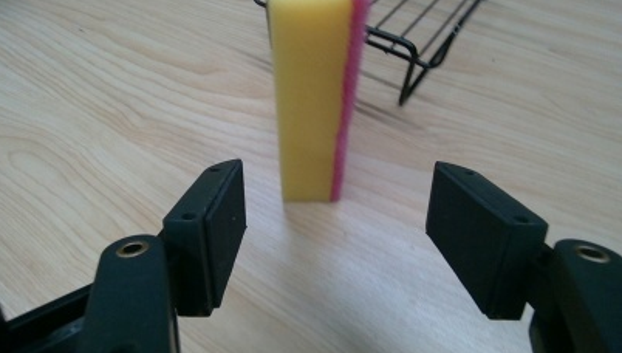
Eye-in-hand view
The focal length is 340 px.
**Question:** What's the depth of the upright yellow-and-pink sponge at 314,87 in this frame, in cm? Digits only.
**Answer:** 12.0

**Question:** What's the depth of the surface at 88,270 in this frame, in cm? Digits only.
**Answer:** 15.7

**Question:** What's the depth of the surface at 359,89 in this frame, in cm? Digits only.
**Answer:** 23.5

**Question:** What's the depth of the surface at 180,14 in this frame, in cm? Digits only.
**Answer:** 29.5

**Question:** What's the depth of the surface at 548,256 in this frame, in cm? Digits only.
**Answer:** 7.1

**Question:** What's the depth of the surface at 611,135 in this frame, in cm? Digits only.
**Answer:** 21.2

